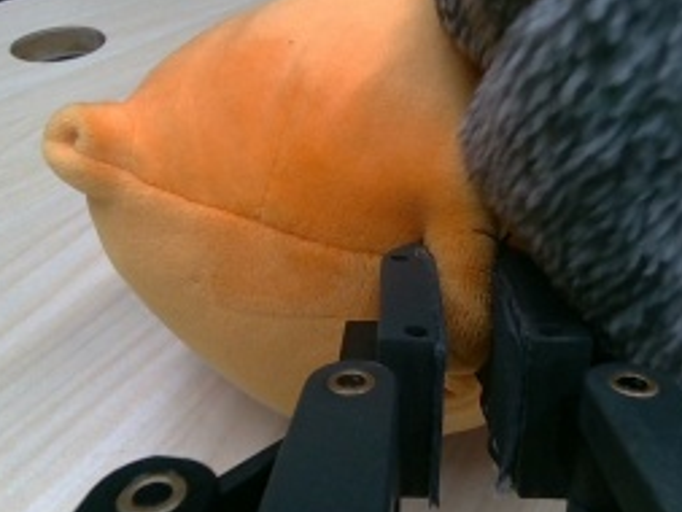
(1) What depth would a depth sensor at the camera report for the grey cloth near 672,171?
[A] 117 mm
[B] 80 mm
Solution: B
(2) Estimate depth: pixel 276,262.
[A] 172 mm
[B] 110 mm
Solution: B
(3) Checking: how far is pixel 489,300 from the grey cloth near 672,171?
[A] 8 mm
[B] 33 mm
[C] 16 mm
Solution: B
